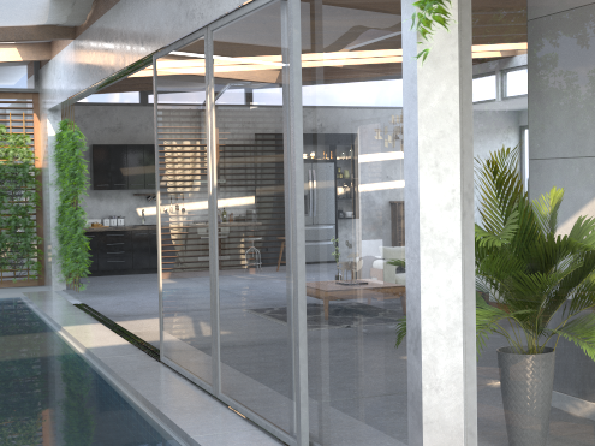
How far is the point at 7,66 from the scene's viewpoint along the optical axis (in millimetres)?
17100

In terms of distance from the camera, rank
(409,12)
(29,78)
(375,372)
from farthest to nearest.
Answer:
(29,78)
(375,372)
(409,12)

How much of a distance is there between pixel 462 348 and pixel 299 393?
5.51 ft

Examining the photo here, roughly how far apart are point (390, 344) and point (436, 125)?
1.17 metres

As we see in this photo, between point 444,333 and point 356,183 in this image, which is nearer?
point 444,333

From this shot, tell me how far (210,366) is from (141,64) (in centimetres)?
355

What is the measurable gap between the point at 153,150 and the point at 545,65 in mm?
14877

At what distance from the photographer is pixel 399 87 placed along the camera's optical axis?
197 inches

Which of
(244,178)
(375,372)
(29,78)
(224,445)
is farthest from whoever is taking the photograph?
(29,78)

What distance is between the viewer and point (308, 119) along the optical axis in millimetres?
6182

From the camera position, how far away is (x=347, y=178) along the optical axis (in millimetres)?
5649

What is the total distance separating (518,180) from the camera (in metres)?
4.88

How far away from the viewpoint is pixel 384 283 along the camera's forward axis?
17.2 ft

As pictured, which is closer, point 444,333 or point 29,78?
point 444,333

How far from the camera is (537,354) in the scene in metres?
4.94

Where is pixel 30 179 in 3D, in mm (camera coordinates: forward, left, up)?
(17139, 4187, 683)

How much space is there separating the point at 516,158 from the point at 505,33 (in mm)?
575

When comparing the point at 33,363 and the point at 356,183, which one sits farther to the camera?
the point at 33,363

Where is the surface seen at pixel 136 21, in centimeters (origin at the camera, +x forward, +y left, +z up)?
(1011, 150, 189)

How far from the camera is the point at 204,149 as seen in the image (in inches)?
316

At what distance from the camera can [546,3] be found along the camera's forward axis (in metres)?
4.90

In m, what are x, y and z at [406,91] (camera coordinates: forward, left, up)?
(4.73, -0.49, 0.58)

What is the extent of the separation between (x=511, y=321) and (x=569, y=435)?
65 centimetres
